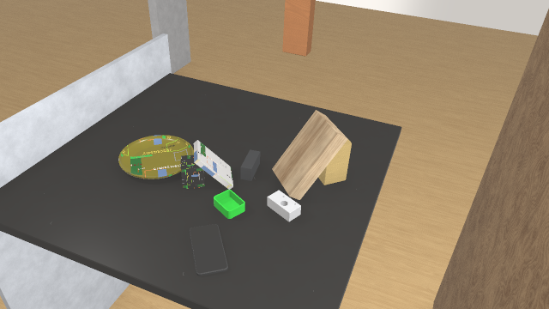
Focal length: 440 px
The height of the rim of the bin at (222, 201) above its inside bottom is 23 mm.
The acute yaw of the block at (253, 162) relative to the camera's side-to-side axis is 76 deg.
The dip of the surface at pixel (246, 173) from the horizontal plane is 90 deg.
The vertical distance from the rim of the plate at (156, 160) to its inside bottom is 19 mm.
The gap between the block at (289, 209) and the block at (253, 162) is 103 mm.
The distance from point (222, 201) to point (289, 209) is 184 mm.
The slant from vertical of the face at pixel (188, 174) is 0 deg.
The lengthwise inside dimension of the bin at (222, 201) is 66 mm.
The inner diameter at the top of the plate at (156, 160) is 206 mm.
